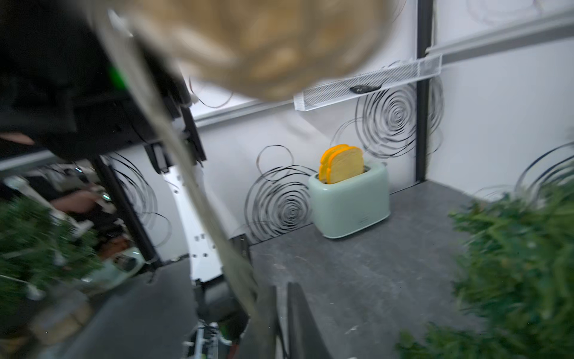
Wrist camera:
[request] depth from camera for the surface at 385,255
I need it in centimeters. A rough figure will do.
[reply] It's about 50 centimeters away.
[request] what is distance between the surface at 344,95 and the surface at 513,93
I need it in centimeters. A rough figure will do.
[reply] Roughly 42 centimeters in a straight line.
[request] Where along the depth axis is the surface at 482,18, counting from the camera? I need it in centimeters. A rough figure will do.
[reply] 53 centimeters from the camera.
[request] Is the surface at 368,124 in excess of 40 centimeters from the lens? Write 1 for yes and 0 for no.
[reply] 1
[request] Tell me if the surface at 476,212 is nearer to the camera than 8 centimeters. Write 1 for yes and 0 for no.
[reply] 0
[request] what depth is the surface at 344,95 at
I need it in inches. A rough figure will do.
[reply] I'd say 23 inches.
